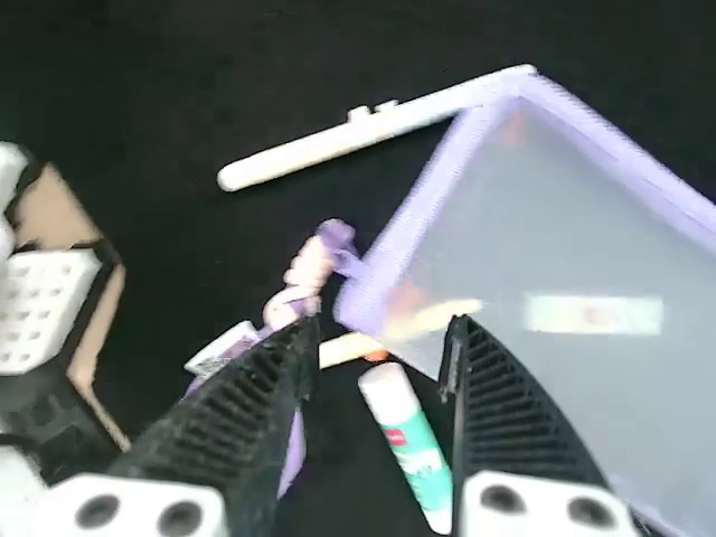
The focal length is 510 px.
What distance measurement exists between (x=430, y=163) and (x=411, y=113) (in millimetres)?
25

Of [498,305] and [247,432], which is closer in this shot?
[247,432]

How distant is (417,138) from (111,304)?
0.164 m

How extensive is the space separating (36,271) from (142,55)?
0.108 metres

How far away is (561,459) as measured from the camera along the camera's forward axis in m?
0.087

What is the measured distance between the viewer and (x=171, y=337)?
0.242 metres

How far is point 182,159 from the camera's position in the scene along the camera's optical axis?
0.770 ft

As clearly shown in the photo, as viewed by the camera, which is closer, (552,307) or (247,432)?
(247,432)

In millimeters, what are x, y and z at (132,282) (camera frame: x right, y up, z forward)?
(-103, -9, 239)

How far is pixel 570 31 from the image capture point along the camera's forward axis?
234mm

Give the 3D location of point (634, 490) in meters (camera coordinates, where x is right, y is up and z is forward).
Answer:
(0.141, -0.112, 0.252)

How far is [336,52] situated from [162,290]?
0.137m

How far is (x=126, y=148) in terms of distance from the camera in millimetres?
234

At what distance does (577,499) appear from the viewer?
7.6cm

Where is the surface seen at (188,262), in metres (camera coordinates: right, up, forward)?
(-0.077, 0.001, 0.239)

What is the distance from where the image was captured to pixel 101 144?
0.233 meters

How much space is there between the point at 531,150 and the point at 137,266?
7.55 inches

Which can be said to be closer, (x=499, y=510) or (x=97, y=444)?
(x=499, y=510)

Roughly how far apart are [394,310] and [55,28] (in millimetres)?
200

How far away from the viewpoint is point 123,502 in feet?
0.244

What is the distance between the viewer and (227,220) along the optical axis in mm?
238
